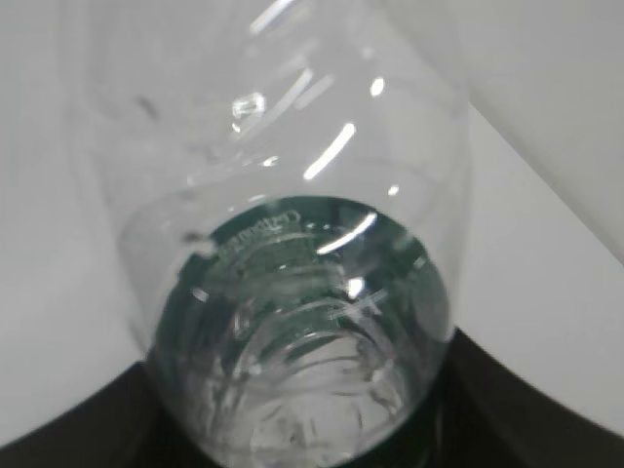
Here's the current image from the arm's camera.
Prompt: Range to the spot at pixel [64, 283]?
Options: 46.3 centimetres | 24.4 centimetres
Response: 24.4 centimetres

Prompt: Are the camera and the spot at pixel [44, 327] separated by more than 9 centimetres?
Options: Yes | No
Response: Yes

Prompt: Find the distance between the spot at pixel [15, 245] and the camera.
Options: 11.9 centimetres | 24.0 centimetres
Response: 24.0 centimetres

Prompt: How far does the spot at pixel [77, 308] lie from the point of view of this shot?
Options: 24.2 centimetres | 11.7 centimetres
Response: 24.2 centimetres

